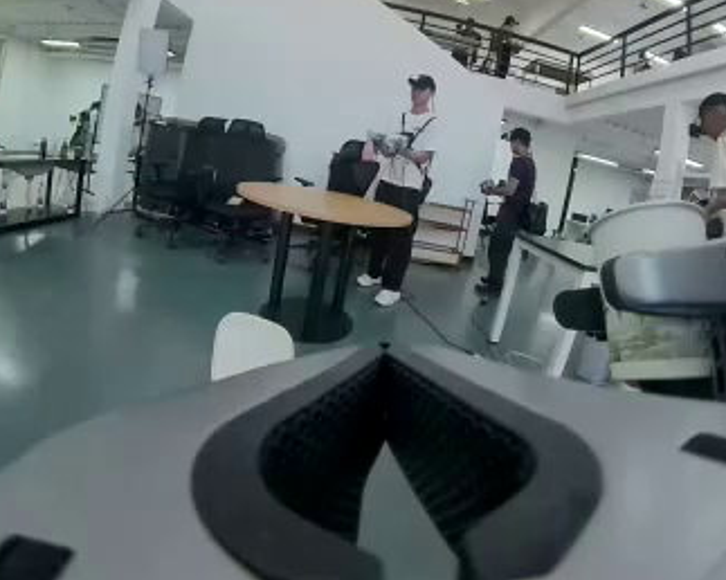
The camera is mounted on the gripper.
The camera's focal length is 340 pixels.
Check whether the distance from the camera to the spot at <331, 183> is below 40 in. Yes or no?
No.
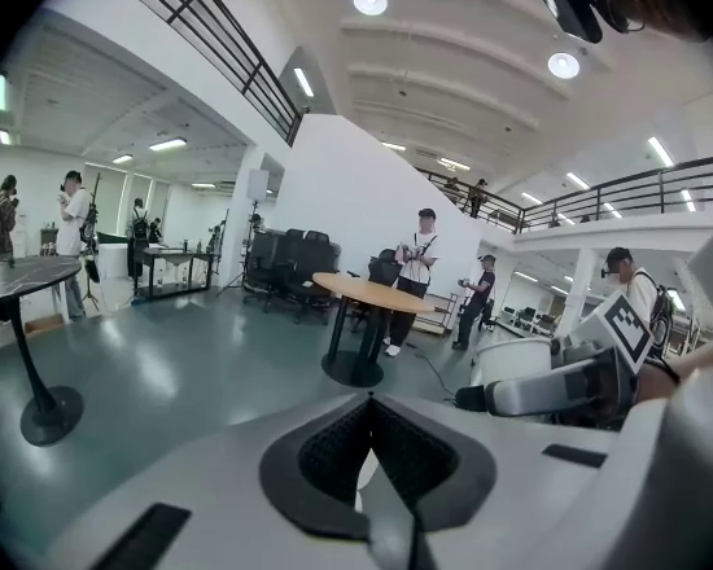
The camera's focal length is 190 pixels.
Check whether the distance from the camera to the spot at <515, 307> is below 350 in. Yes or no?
Yes.
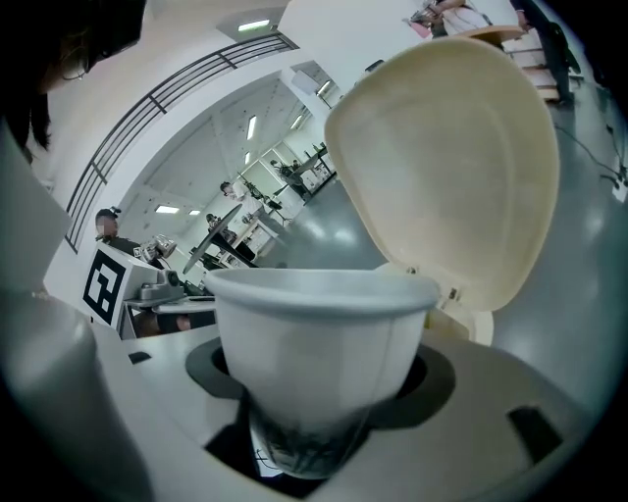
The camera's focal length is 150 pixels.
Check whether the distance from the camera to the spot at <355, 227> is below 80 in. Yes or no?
Yes.
